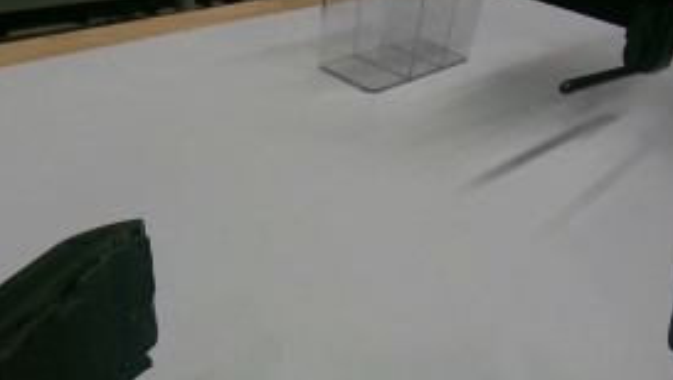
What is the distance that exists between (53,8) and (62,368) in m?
1.965

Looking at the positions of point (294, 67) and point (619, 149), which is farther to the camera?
point (294, 67)

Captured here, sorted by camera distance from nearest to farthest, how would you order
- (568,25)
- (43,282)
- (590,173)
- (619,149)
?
(43,282) → (590,173) → (619,149) → (568,25)

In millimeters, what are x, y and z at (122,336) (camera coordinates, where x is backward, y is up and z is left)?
(-79, -22, 32)

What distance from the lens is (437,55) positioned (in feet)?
1.393

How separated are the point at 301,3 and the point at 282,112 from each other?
30.5 centimetres

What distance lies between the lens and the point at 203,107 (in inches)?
13.80

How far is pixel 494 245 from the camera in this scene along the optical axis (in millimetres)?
258

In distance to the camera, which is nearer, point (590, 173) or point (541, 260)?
point (541, 260)

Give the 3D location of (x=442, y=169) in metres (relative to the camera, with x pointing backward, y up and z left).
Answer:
(-0.312, 0.012, -0.062)

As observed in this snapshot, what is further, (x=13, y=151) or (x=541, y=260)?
(x=13, y=151)

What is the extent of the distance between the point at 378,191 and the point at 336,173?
0.089 feet

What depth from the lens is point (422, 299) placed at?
22.3 centimetres

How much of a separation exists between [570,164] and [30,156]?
0.309 m

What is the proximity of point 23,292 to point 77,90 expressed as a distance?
0.326 metres

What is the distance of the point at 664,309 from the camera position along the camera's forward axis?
22.8 cm

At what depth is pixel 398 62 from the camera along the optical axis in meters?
0.393

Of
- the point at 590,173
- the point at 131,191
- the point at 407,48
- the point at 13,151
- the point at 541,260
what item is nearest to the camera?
the point at 541,260

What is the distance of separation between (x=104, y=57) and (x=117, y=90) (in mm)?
56

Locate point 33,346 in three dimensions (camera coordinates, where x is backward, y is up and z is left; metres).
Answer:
(-0.061, -0.018, 0.034)

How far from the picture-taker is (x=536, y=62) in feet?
1.546

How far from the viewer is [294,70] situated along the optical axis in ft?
1.354

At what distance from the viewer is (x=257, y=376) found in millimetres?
186
